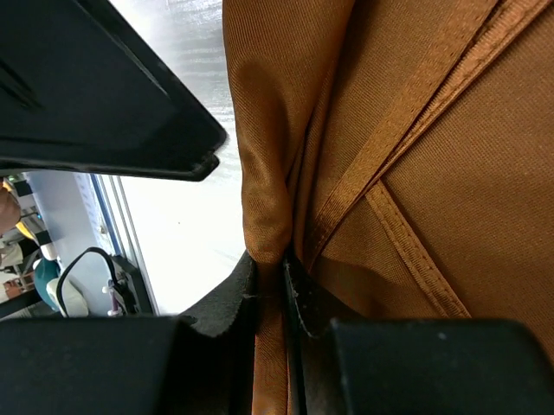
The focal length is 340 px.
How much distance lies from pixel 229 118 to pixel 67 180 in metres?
0.333

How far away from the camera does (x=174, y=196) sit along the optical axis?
22.9 cm

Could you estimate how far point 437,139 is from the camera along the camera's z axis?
93mm

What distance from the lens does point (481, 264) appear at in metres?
0.094

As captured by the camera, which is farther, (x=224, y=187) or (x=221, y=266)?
(x=221, y=266)

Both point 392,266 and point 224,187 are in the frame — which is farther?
point 224,187

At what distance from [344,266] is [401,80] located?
0.219 ft

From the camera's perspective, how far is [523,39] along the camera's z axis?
74mm

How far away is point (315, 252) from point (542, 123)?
0.082m

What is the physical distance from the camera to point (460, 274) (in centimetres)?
9.8

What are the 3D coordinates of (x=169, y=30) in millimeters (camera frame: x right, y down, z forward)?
(-52, -87, 168)

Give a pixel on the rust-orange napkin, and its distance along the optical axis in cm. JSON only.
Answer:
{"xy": [415, 156], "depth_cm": 9.8}

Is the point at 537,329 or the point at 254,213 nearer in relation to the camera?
the point at 537,329

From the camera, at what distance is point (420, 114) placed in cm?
9.4

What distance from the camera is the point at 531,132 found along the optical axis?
7.8 cm

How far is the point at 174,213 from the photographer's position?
238mm

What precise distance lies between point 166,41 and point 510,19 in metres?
0.152

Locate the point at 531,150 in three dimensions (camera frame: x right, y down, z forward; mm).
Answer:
(61, -13, 79)
